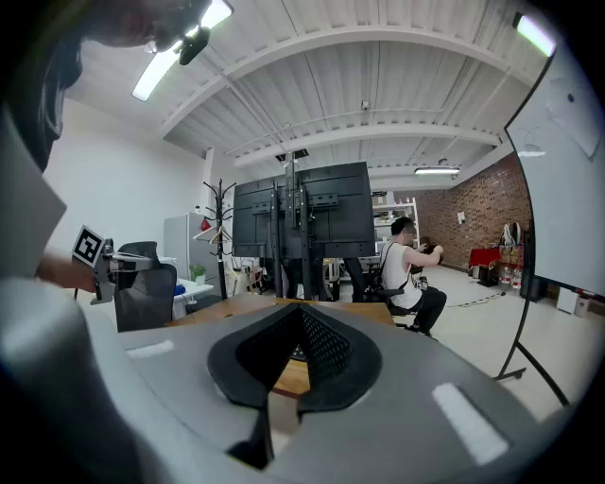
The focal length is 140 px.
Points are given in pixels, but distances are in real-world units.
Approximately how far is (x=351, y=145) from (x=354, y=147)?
0.146 metres

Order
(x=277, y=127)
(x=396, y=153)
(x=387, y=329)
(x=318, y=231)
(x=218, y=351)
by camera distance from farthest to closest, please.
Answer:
(x=396, y=153), (x=277, y=127), (x=318, y=231), (x=387, y=329), (x=218, y=351)

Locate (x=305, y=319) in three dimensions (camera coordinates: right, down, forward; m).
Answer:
(0.003, 0.061, 0.100)

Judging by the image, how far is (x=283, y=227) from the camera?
105.6 centimetres

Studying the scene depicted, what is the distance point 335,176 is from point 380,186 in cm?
339.4

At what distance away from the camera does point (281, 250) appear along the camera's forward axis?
3.434 feet

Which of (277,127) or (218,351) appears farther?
(277,127)

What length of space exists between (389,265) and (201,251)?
6.835ft

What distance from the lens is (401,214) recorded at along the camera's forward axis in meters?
3.187

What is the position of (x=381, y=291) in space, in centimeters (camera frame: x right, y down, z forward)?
(70.7, 47.1, 113.2)

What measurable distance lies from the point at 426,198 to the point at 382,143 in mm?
2431

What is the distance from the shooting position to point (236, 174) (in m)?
2.780

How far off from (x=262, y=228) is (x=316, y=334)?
3.670ft

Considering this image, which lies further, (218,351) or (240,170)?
(240,170)

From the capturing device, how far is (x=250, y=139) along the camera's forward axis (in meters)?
2.195

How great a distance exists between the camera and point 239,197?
1.258 metres

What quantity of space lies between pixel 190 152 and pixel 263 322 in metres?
3.075

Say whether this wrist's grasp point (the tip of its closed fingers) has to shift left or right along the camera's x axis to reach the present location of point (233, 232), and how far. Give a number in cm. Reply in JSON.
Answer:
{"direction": "left", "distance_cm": 62.7}

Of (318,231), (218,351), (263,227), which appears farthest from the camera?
(263,227)

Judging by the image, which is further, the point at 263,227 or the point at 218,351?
the point at 263,227

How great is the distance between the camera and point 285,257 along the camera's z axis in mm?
1032

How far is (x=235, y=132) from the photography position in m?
1.951

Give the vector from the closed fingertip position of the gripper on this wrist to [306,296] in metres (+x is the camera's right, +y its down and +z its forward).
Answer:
(0.038, 0.321, 0.779)

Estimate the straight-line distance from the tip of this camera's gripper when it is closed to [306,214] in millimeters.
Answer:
829

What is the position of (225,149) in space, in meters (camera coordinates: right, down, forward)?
(-1.506, -1.753, 2.344)

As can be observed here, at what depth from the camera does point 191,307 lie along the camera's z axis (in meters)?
1.189

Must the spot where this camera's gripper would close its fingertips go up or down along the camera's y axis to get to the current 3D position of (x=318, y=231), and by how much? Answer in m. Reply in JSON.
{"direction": "up", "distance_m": 0.107}
